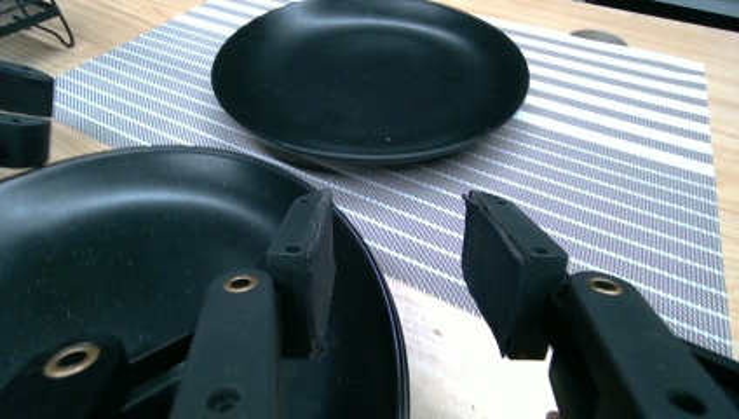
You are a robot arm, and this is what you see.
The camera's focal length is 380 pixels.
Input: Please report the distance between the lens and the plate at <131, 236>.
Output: 16.9 centimeters
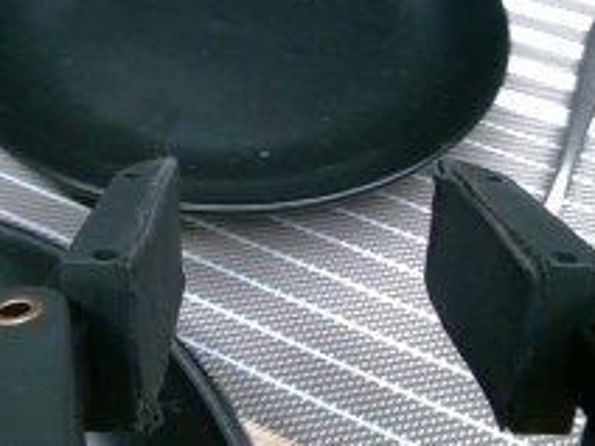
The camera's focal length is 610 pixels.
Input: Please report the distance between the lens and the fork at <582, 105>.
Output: 23.7 centimeters
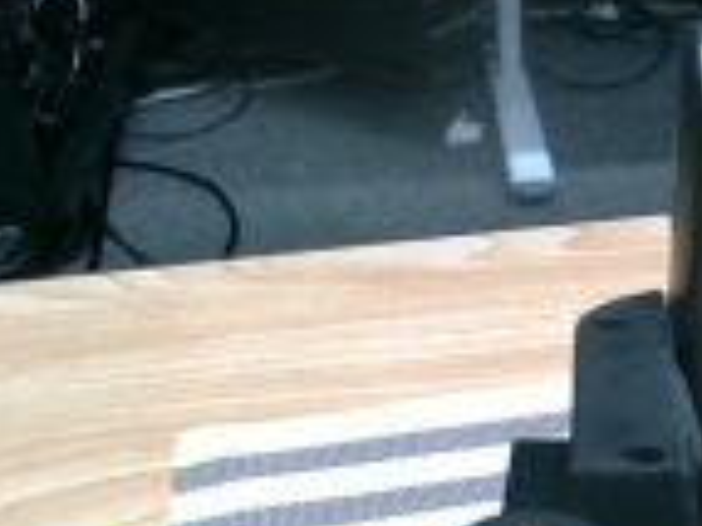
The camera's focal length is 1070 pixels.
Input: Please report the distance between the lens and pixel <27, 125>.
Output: 145.0 centimeters
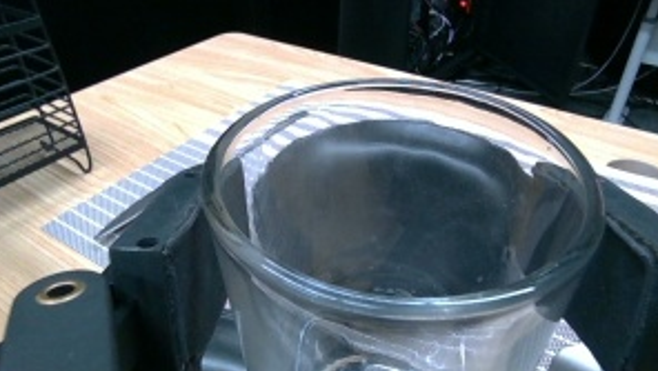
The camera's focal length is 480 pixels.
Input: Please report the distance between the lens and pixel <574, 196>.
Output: 8.2 centimeters
